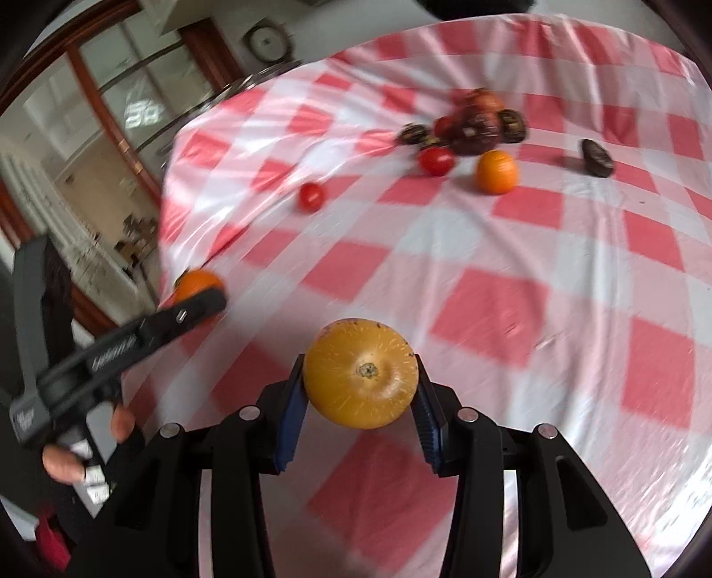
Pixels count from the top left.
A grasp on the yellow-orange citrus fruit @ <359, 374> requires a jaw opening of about 4.2 centimetres.
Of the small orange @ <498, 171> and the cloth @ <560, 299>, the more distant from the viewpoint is the small orange.
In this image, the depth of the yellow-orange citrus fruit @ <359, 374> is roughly 9.2 centimetres.
